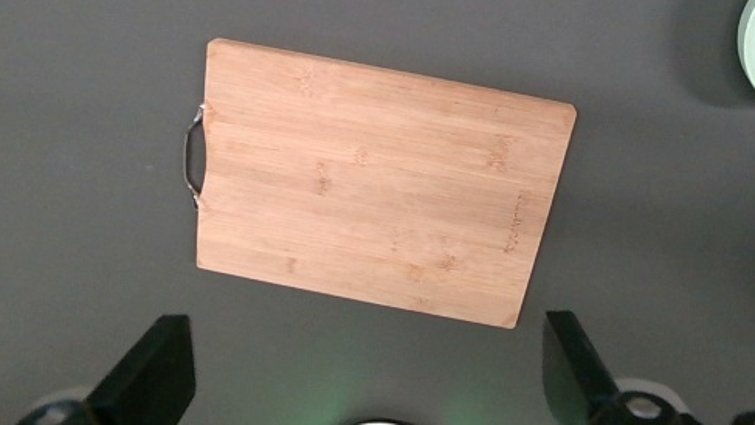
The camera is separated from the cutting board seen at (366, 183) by 22 in.
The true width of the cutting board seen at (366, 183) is 13 in.
